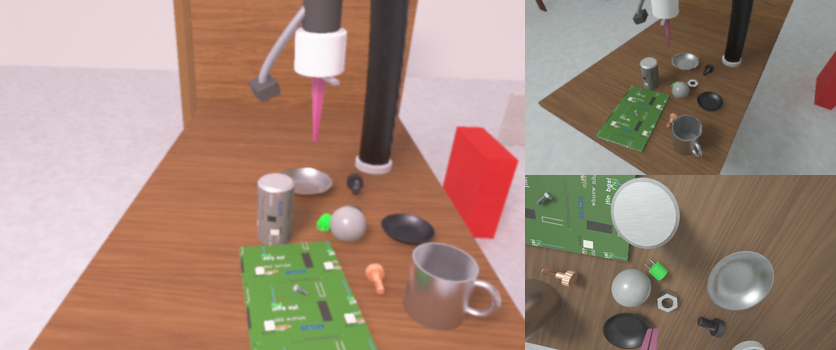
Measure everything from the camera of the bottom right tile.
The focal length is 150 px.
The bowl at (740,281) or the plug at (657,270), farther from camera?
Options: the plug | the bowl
the bowl
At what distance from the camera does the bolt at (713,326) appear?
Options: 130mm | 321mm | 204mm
321mm
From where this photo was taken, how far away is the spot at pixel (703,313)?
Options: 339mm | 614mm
339mm
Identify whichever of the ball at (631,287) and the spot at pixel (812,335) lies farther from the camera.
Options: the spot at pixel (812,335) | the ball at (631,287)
the spot at pixel (812,335)
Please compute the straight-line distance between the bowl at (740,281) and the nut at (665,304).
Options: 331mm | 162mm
162mm
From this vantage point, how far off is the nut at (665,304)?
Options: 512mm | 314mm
314mm
